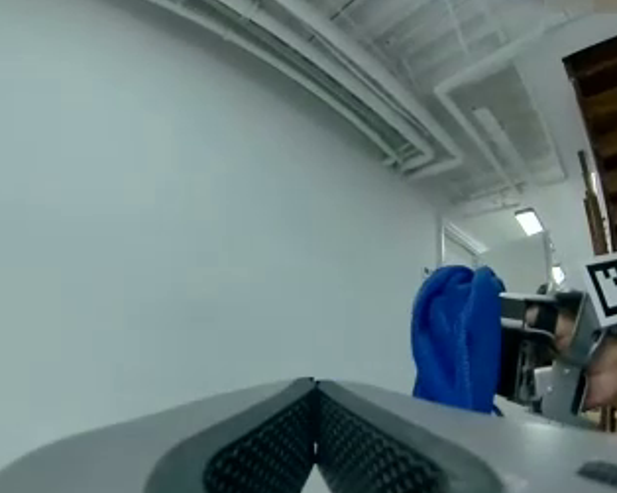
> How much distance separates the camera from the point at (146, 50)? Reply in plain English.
Close to 1.16 m.
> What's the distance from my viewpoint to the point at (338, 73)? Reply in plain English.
I'd estimate 1.46 m.
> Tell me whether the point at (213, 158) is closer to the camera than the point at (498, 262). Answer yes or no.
Yes.
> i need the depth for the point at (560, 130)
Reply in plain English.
I'd estimate 1.61 m.
